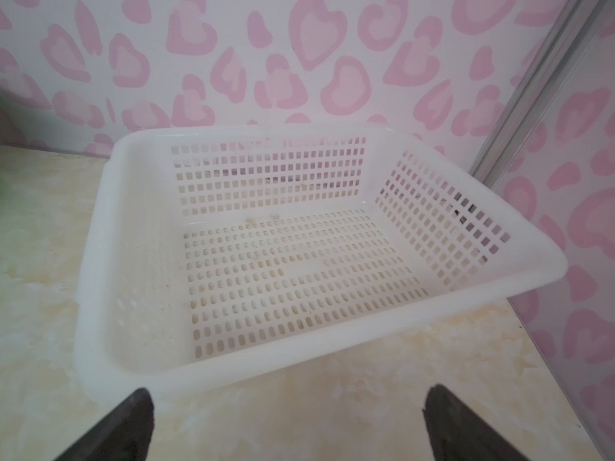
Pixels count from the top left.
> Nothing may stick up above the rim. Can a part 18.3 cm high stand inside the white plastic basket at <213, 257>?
No.
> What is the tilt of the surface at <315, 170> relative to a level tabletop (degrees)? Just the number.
74
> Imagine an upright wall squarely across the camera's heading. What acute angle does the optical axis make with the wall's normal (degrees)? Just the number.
40
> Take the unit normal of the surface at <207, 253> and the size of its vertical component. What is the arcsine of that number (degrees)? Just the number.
89
